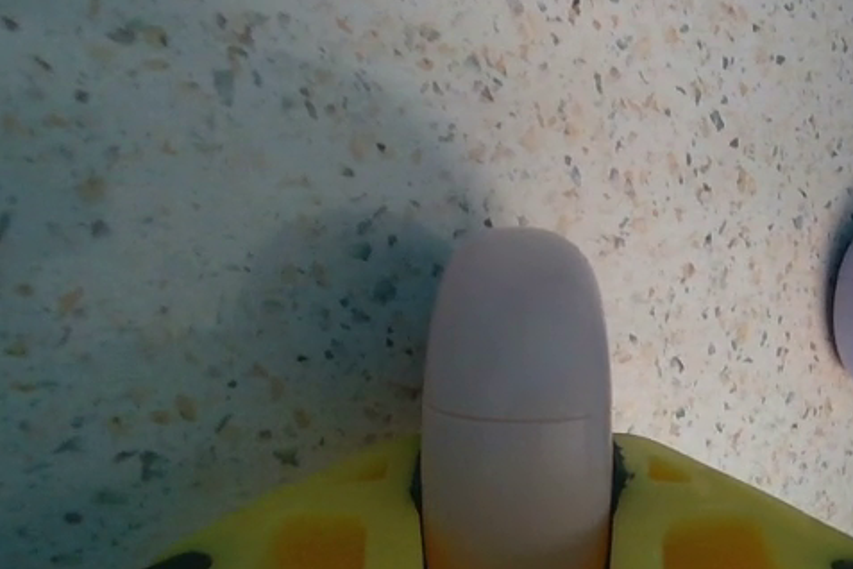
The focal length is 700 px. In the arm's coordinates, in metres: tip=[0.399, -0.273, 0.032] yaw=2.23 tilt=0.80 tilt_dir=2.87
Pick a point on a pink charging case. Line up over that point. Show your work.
Pink charging case: pixel (517, 423)
Spot straight below the gripper: (436, 441)
Offset right in the picture ≈ -0.014 m, ignoring height (the point only appears right of the landing spot because of the viewpoint)
Offset up in the picture ≈ 0.015 m
Picture right, in the arm's axes = (cos(yaw), sin(yaw)) = (cos(2.23), sin(2.23)) = (-0.612, 0.790)
Picture up, in the arm's axes = (-sin(yaw), cos(yaw)) = (-0.790, -0.612)
Move = offset right · picture right + offset up · picture up = -0.014 · (-0.612, 0.790) + 0.015 · (-0.790, -0.612) = (-0.003, -0.020) m
New position = tip + move = (0.399, -0.273) + (-0.003, -0.020) = (0.396, -0.293) m
Distance to move = √((-0.003)² + (-0.020)²) = 0.02022 m
Lined up to begin with (within 0.02 m)? 0.02022 ≥ 0.02, so no
